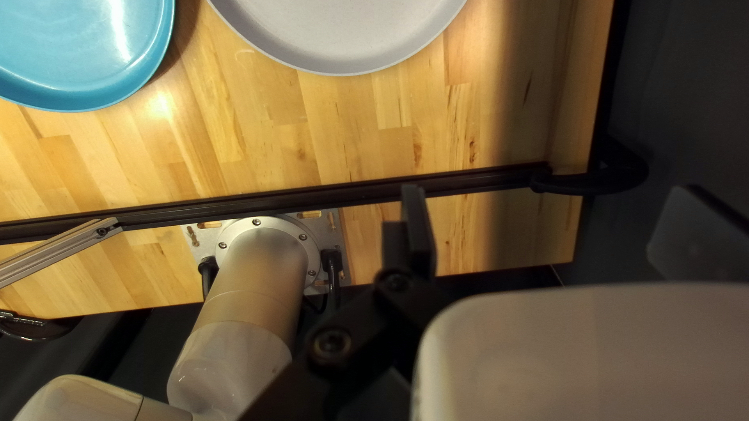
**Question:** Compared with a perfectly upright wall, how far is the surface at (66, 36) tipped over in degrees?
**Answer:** 88

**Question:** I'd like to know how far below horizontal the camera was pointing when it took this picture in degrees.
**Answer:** 58

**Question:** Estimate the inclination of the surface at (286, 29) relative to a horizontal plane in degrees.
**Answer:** 3

